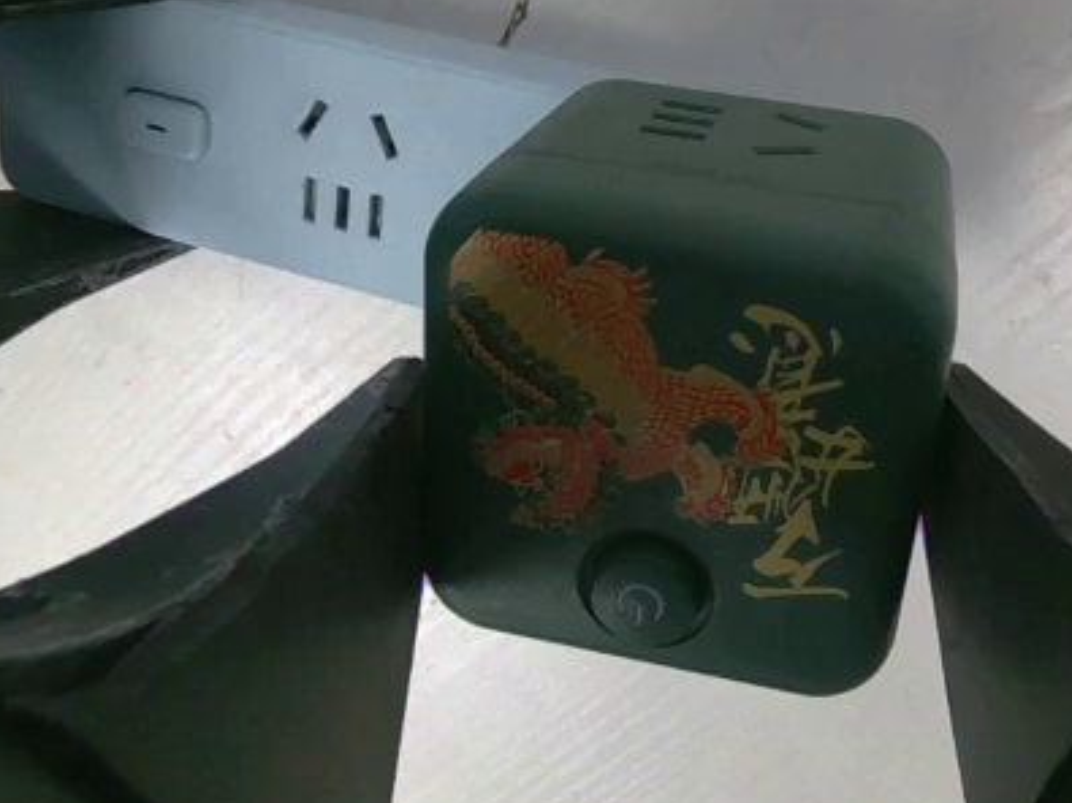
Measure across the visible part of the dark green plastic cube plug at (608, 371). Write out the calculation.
Physical span ~ 5.4 cm
Opposite edges: (427, 346), (941, 418)
Apparent span = sqrt((941 - 427)**2 + (418 - 346)**2) = 519 px
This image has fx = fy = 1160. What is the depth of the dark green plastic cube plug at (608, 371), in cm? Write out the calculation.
Distance from the camera = focal length * physical span / apparent span = 1160 * 5.4 / 519 = 12.1 cm
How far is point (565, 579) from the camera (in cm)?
12.7
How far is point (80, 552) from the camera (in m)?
0.30
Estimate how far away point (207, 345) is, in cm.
26.7
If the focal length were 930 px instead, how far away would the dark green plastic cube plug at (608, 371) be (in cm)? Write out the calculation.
Distance from the camera = focal length * physical span / apparent span = 930 * 5.4 / 519 = 9.7 cm
